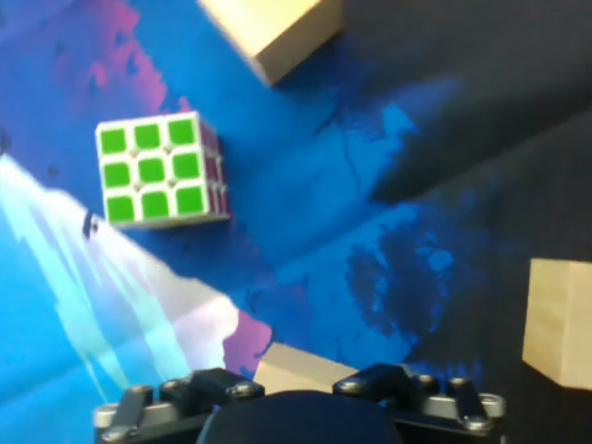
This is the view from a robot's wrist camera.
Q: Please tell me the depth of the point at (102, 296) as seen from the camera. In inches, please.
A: 13.8in.
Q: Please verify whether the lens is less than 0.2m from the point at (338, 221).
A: Nope.
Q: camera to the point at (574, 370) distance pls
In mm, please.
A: 265mm.
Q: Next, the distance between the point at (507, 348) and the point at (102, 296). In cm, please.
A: 24.7cm.
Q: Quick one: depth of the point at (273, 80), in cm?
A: 34.2cm.
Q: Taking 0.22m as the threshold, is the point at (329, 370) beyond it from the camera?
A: Yep.
